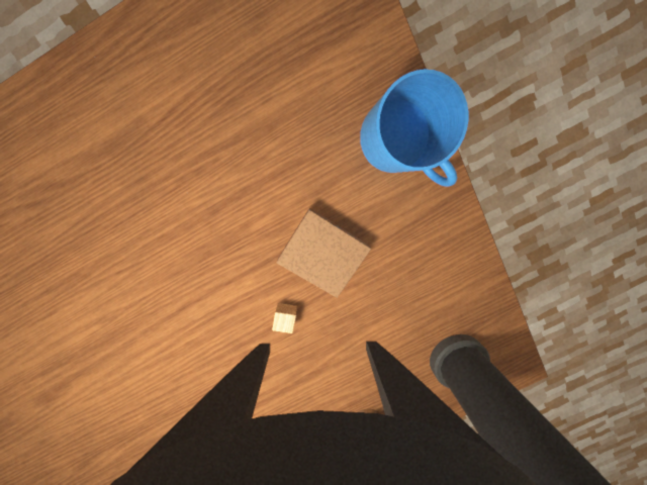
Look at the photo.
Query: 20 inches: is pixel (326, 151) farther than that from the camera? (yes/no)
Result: no
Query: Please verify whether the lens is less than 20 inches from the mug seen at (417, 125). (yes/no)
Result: yes
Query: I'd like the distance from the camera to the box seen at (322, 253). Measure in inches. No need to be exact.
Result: approximately 13 inches
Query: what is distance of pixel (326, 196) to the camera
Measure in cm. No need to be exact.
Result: approximately 35 centimetres
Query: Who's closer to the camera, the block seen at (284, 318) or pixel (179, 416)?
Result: the block seen at (284, 318)
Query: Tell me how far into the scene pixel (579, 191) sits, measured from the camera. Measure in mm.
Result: approximately 1053 millimetres
